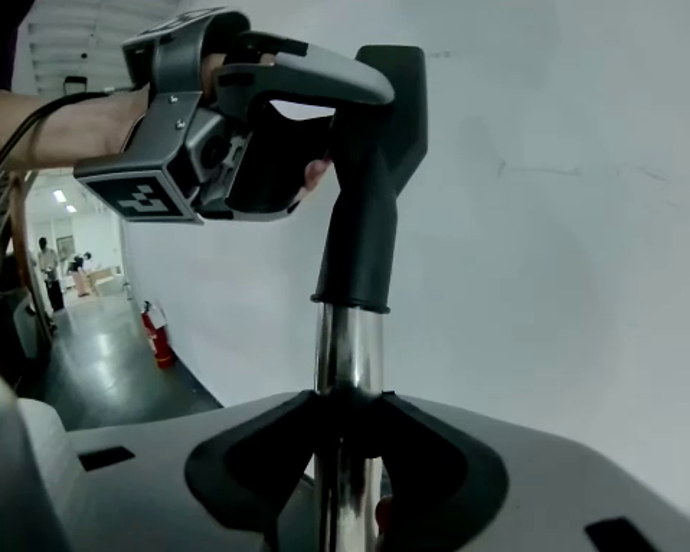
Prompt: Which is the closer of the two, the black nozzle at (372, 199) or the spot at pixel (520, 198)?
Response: the black nozzle at (372, 199)

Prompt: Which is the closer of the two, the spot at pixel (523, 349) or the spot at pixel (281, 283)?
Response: the spot at pixel (523, 349)

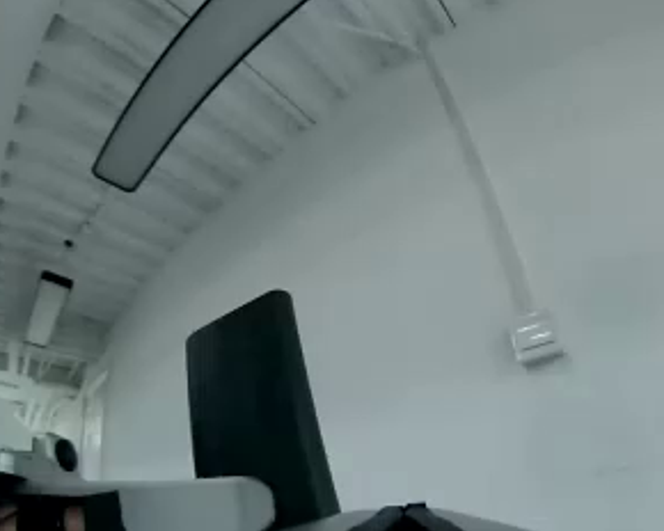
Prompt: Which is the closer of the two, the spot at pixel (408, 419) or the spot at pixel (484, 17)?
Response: the spot at pixel (408, 419)

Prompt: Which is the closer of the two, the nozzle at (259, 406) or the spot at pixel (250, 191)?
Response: the nozzle at (259, 406)

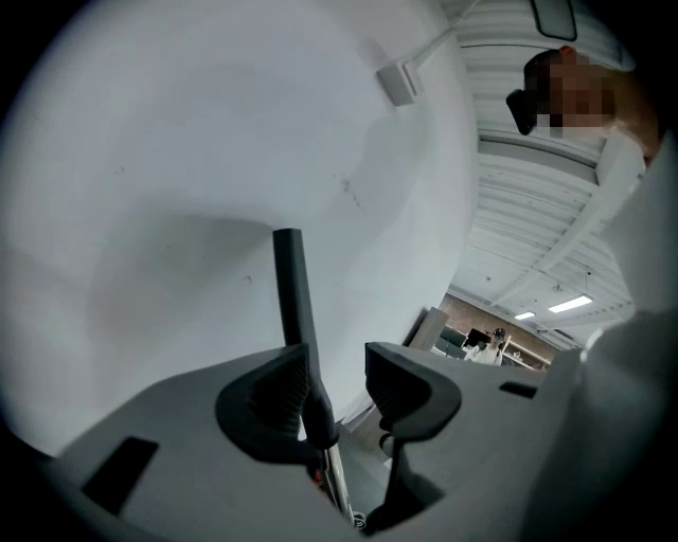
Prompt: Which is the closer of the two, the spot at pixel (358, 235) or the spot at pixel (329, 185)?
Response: the spot at pixel (329, 185)

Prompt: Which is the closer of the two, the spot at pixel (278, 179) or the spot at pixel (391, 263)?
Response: the spot at pixel (278, 179)

